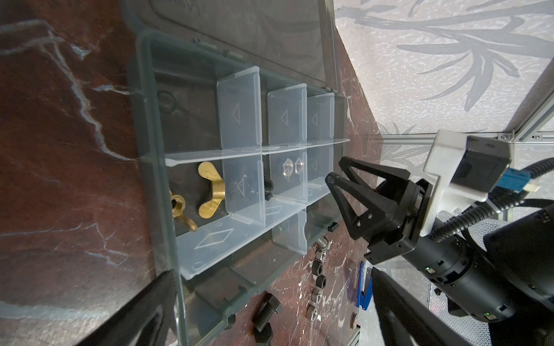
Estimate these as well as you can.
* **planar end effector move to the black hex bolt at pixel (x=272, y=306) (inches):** left: 0.1, down: 7.2
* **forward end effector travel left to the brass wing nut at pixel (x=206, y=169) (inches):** 3.9
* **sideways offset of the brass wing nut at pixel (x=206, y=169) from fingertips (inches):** left: 2.4
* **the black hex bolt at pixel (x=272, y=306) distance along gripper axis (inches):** 3.9
